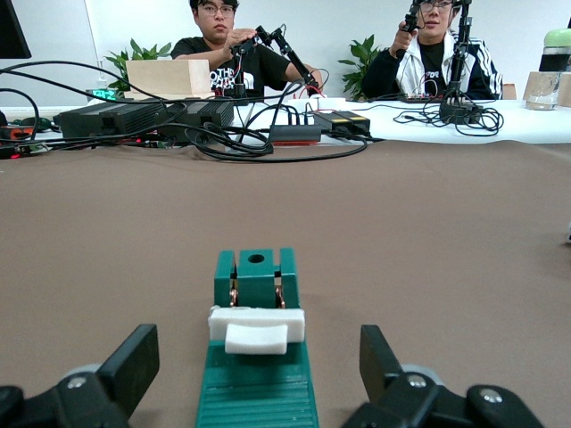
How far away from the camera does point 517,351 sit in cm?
18.2

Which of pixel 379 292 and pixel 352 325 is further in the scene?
pixel 379 292

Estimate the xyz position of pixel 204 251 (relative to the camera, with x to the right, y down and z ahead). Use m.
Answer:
(-0.068, 0.027, 0.282)

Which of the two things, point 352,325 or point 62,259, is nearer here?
point 352,325

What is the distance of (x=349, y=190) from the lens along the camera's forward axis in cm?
40.3

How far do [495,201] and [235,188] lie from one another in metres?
0.289

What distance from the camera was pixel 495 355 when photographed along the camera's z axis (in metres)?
0.180

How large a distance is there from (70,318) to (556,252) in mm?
352

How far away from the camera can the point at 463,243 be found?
286 mm

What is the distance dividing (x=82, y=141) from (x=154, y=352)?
0.553 m

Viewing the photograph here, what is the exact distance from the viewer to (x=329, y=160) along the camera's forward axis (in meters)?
0.510

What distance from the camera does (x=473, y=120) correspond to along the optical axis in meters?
0.793

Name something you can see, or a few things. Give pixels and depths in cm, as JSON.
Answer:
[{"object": "switch", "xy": [257, 398], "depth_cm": 12.7}]

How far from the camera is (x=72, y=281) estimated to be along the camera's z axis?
245 millimetres

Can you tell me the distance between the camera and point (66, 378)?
0.106 meters

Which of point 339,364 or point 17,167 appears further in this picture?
point 17,167

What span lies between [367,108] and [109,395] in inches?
41.13

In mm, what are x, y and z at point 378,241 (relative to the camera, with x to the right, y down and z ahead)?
(77, 20, 293)
